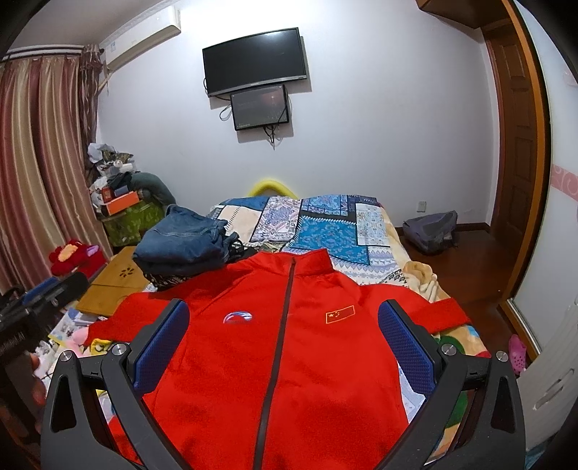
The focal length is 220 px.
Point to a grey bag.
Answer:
[430,231]

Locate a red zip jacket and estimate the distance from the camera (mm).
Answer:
(289, 354), 328 mm

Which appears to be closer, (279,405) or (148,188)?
(279,405)

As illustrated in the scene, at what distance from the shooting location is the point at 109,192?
1383 mm

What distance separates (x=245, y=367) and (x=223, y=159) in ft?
5.214

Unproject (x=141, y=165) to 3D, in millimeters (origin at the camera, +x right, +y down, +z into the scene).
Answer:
(-1287, -682, 1676)

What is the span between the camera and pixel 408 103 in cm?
122.1

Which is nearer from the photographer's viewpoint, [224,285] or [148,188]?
[224,285]

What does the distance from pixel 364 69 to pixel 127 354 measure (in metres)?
1.786

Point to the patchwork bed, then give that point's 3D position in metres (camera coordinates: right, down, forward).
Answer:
(325, 224), at (0.167, -0.055, 0.831)

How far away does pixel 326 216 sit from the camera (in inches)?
33.93

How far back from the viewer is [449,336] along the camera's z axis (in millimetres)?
284

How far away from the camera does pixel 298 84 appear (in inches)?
50.82

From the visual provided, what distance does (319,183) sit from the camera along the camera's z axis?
162.4cm

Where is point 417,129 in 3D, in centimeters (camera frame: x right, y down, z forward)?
(102.6, -82.5, 130.0)

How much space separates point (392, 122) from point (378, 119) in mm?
113

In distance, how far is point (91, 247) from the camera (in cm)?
100.8

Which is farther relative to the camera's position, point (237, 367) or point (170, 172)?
point (170, 172)

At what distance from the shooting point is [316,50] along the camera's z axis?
1139 millimetres

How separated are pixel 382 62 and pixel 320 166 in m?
0.974
